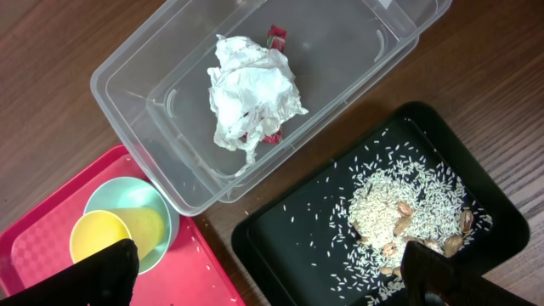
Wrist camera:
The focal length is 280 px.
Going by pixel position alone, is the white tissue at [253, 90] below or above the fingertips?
Above
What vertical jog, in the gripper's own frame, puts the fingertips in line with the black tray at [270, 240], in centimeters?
17.7 cm down
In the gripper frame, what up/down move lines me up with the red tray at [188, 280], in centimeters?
23.6 cm down
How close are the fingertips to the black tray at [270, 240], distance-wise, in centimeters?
Approximately 26.8 cm
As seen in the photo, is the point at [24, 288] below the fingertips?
Yes
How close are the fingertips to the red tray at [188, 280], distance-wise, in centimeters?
Approximately 32.1 cm
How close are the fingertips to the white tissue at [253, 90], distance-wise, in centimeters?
Approximately 24.1 cm
